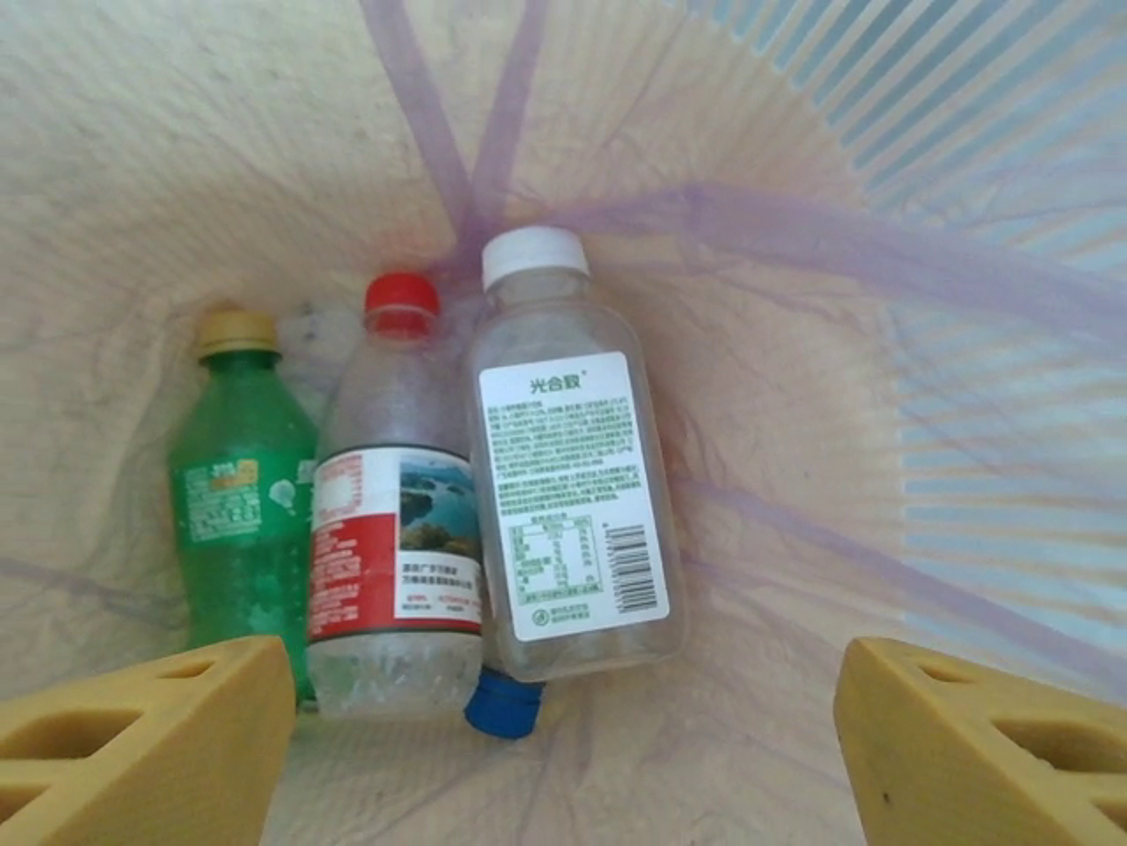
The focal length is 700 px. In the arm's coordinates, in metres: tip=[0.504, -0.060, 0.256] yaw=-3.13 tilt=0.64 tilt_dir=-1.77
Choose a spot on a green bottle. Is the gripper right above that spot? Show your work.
Green bottle: at (243, 448)
Where the gripper would land: (503, 583)
Gap right in the picture: about -0.096 m
Gap up in the picture: about 0.048 m
Picture right, in the arm's axes = (cos(yaw), sin(yaw)) = (cos(-3.13), sin(-3.13)) = (-1.000, -0.012)
Picture up, in the arm's axes = (-sin(yaw), cos(yaw)) = (0.012, -1.000)
Move = gap right * picture right + gap up * picture up = -0.096 * (-1.000, -0.012) + 0.048 * (0.012, -1.000) = (0.097, -0.047) m
New position = tip + move = (0.504, -0.060) + (0.097, -0.047) = (0.601, -0.107) m
Length of the move = sqrt(0.097^2 + (-0.047)^2) = 0.108 m
Lined up (within 0.02 m)? 0.108 >= 0.02, so no
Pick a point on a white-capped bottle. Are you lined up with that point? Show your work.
White-capped bottle: at (573, 494)
Where the gripper would land: (503, 583)
Gap right in the picture: about 0.023 m
Gap up in the picture: about 0.030 m
Picture right, in the arm's axes = (cos(yaw), sin(yaw)) = (cos(-3.13), sin(-3.13)) = (-1.000, -0.012)
Picture up, in the arm's axes = (-sin(yaw), cos(yaw)) = (0.012, -1.000)
Move = gap right * picture right + gap up * picture up = 0.023 * (-1.000, -0.012) + 0.030 * (0.012, -1.000) = (-0.023, -0.030) m
New position = tip + move = (0.504, -0.060) + (-0.023, -0.030) = (0.481, -0.090) m
Length of the move = sqrt((-0.023)^2 + (-0.030)^2) = 0.038 m
Lined up (within 0.02 m)? 0.038 >= 0.02, so no
